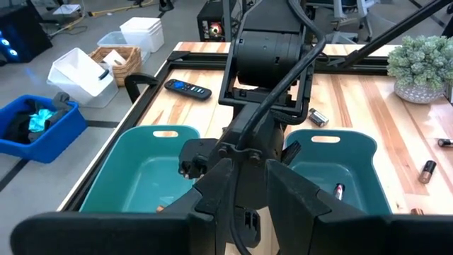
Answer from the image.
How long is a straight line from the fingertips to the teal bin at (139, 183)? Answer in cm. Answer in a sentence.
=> It's 37.1 centimetres.
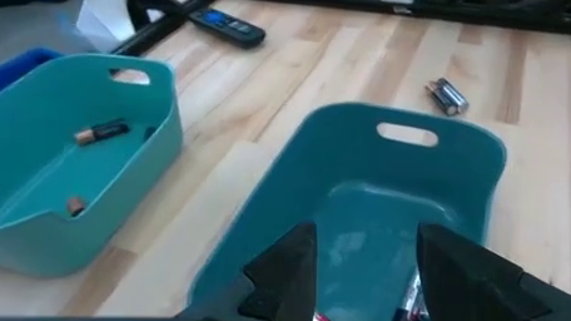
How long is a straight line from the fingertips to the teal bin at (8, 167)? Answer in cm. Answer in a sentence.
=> It's 39.1 centimetres.
